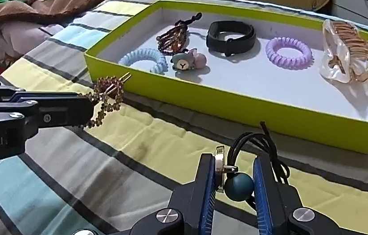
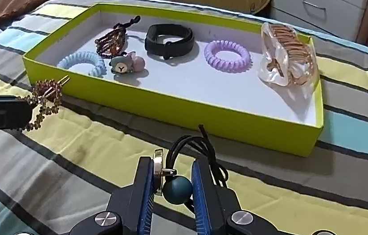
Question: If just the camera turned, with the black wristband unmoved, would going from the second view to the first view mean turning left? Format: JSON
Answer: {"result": "yes"}

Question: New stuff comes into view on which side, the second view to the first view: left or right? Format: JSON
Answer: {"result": "left"}

